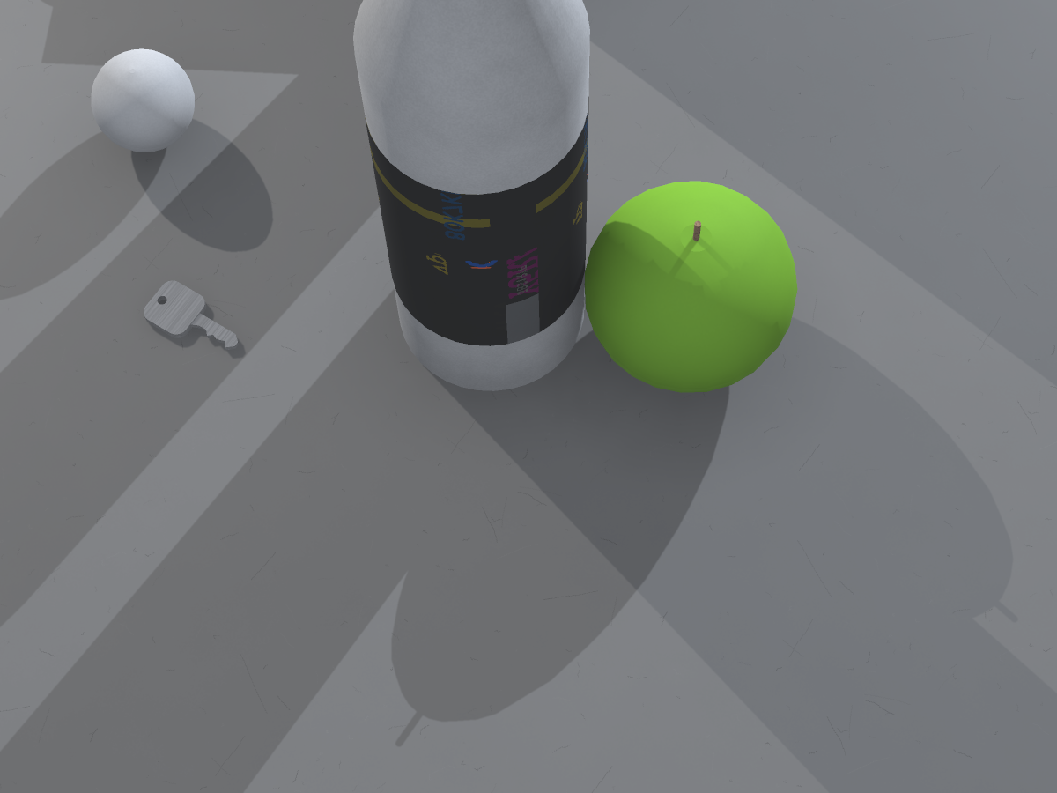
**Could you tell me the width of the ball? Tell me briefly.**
The ball is roughly 4.2 cm across.

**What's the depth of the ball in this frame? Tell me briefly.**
The distance between the lens and the ball is 77.6 cm.

